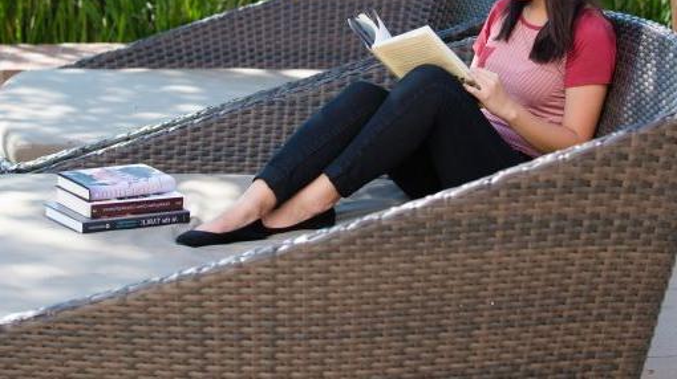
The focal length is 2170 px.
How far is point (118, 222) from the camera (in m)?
5.00
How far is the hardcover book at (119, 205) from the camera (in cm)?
500.5
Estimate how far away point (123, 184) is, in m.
5.06
